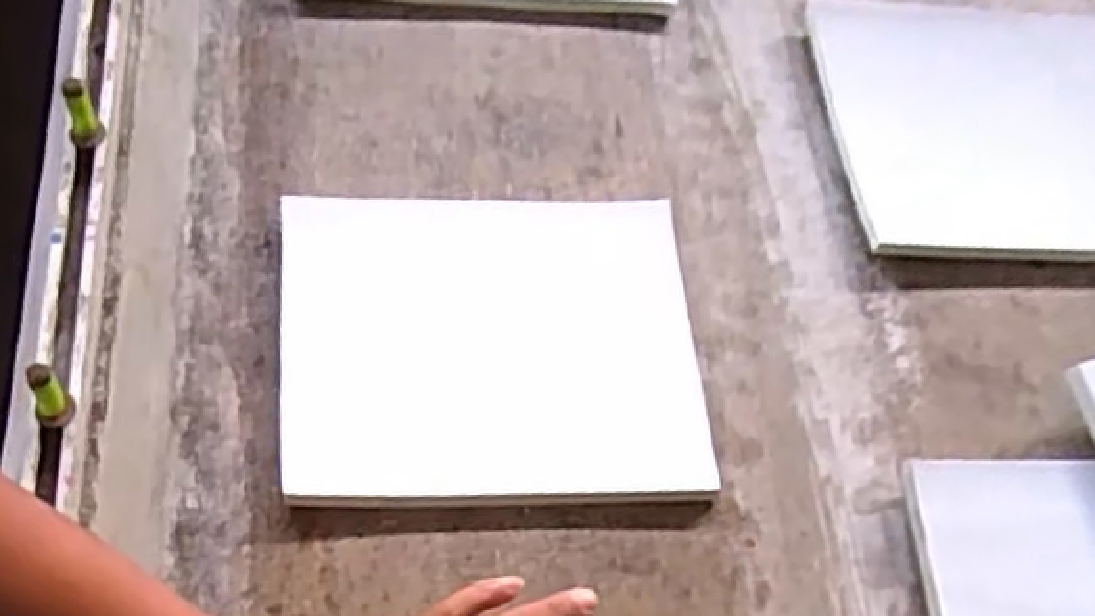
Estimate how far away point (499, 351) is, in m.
0.718
